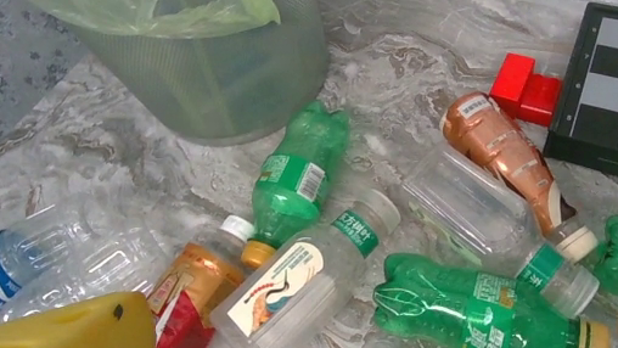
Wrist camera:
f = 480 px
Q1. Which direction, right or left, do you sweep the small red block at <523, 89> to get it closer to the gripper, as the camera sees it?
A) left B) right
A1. A)

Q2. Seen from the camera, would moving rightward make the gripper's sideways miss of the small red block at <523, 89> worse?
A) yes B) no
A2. B)

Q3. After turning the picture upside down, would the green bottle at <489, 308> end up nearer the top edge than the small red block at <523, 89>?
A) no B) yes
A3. B)

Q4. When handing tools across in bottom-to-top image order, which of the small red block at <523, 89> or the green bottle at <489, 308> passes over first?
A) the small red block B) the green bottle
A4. B)

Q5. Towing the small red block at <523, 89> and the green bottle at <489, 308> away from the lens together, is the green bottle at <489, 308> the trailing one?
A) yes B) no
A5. A)

